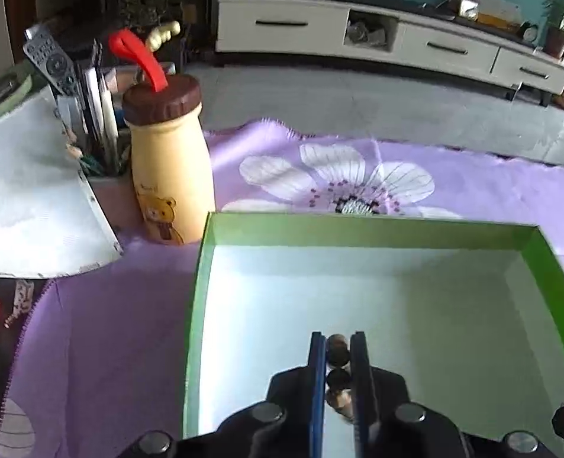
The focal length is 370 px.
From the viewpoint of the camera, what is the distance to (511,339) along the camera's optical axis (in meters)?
0.260

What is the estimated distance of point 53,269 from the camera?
230 millimetres

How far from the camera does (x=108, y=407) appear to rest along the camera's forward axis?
21.7 cm

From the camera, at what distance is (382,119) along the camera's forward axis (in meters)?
1.415

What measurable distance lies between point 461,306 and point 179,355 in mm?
238

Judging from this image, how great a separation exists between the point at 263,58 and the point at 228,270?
1644mm

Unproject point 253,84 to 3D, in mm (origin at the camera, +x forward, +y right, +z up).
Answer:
(1571, -144, 658)

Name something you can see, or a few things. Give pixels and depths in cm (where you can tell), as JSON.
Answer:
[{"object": "brown wooden bead bracelet", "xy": [338, 379]}, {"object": "yellow bear bottle", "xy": [167, 165], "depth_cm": 26.8}]

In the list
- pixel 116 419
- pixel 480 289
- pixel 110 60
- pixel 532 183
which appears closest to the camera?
pixel 116 419

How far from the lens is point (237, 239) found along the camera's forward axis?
0.270 metres

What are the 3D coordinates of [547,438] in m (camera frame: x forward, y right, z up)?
(0.194, 0.204, -0.166)

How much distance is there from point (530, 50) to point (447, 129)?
0.874 meters

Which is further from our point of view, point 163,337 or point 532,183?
point 532,183

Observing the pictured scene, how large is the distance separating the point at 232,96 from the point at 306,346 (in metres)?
1.410

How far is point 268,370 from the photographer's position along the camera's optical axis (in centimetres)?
24.5

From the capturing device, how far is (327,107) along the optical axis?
1.452 m

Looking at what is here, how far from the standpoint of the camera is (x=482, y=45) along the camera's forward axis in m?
1.515

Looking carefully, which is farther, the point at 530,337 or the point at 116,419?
the point at 530,337
